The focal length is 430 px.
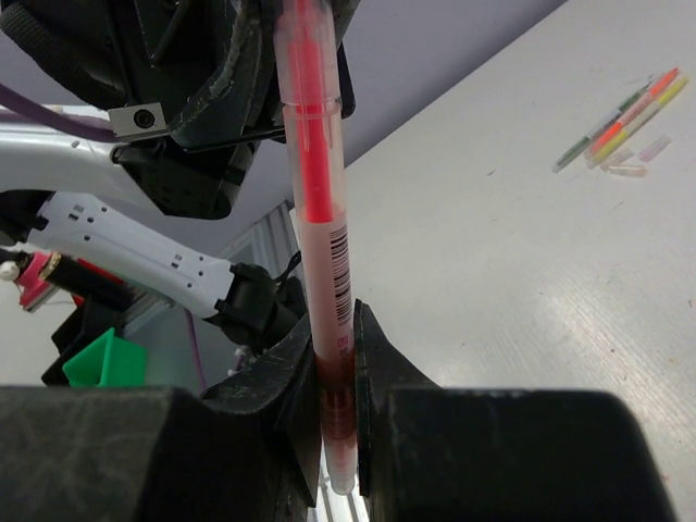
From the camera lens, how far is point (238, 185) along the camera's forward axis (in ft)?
0.899

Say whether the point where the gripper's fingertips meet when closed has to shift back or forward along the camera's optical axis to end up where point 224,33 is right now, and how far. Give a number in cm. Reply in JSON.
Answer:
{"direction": "back", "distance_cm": 6.1}

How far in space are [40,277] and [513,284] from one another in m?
0.908

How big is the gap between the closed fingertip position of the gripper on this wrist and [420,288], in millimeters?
401

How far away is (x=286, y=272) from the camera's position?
680mm

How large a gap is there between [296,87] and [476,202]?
523 mm

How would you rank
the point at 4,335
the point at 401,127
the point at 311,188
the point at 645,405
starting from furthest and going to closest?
the point at 4,335, the point at 401,127, the point at 645,405, the point at 311,188

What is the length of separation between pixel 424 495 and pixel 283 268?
2.276ft

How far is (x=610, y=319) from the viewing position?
399 millimetres

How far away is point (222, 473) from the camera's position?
40 millimetres

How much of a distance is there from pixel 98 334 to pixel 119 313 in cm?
10.2

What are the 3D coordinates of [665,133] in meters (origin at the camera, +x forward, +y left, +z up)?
(0.464, -0.339, 0.138)

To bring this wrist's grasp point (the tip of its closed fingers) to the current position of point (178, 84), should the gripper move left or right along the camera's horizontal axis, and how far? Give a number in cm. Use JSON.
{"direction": "left", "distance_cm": 4.7}

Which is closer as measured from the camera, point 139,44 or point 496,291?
point 139,44

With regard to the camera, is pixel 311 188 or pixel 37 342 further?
pixel 37 342

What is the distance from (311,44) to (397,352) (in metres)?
0.064

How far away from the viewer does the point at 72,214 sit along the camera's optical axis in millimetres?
413

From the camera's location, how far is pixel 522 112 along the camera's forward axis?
599 millimetres

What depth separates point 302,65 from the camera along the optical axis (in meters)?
0.066

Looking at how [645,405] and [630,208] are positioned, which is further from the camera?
[630,208]

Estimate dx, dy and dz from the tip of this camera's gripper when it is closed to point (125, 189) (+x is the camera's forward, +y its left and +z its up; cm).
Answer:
(13.5, 15.0, 6.5)

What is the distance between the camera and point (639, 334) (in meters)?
0.380

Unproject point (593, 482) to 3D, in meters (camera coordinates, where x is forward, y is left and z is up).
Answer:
(0.029, -0.016, -0.015)

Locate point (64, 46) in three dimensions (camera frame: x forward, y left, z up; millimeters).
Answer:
(186, 128, 93)

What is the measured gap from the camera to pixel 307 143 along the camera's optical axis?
0.073 metres

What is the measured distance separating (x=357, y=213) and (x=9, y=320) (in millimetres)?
1538

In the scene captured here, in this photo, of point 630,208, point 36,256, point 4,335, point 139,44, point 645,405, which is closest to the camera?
point 139,44
